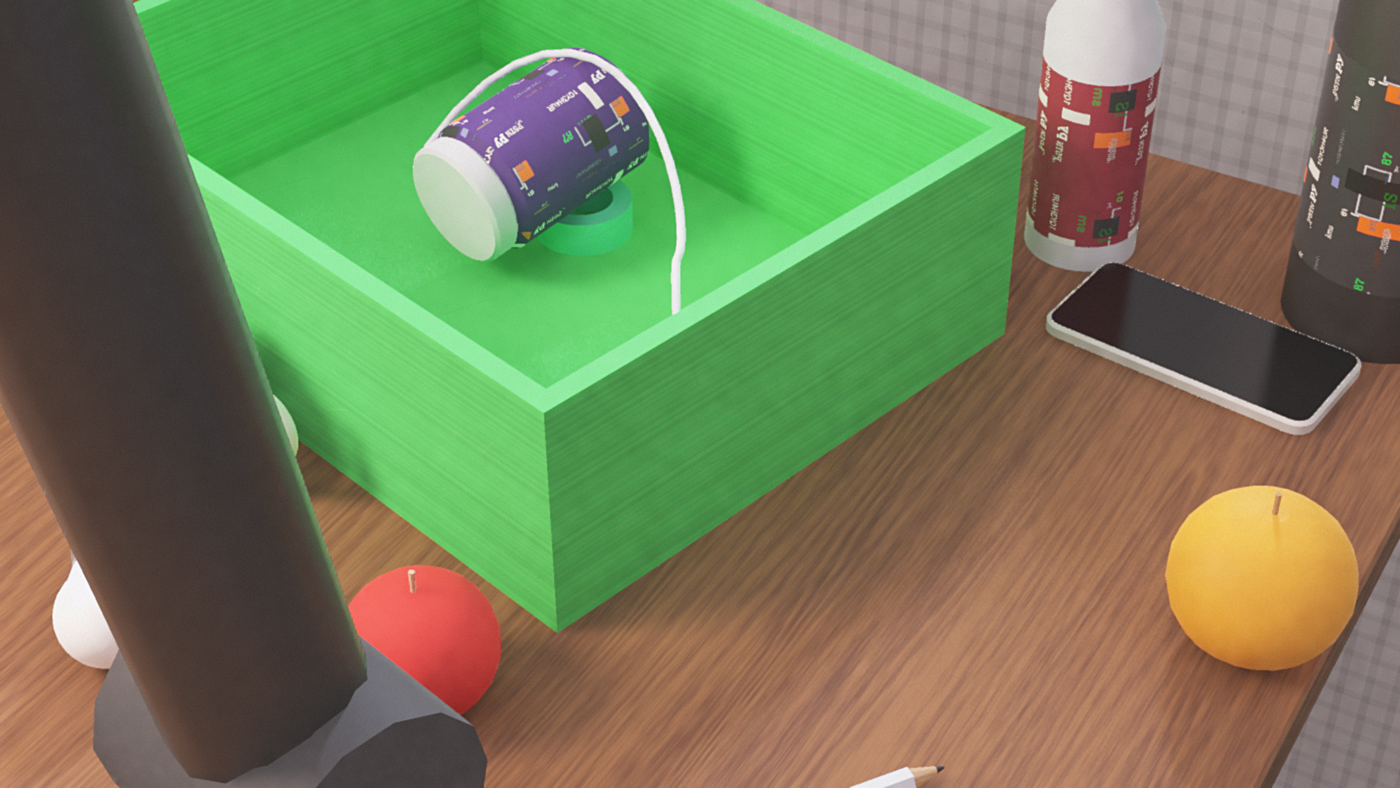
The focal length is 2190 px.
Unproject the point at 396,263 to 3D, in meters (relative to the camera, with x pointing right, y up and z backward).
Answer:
(-0.158, 0.068, -1.140)

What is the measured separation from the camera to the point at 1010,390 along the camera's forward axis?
3.472ft

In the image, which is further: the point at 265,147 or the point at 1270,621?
the point at 265,147

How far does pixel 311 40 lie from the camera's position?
47.30 inches

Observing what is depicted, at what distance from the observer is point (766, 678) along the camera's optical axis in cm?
90.7

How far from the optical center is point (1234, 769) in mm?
867

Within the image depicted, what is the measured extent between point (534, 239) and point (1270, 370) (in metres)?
0.383

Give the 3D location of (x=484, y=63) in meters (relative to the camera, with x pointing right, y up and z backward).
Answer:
(-0.128, 0.197, -1.303)

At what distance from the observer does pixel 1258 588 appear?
865mm

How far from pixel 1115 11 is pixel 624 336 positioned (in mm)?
286

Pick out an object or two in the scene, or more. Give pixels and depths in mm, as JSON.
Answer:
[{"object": "jar", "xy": [530, 156], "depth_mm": 1080}]

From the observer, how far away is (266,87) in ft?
3.915

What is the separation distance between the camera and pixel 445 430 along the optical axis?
0.920m

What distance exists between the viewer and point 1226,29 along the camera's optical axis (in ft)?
4.898

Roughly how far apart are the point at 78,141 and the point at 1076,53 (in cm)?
65.4

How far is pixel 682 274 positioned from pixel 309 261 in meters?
0.248

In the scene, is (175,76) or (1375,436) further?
(175,76)

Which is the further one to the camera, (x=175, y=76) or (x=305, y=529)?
(x=175, y=76)
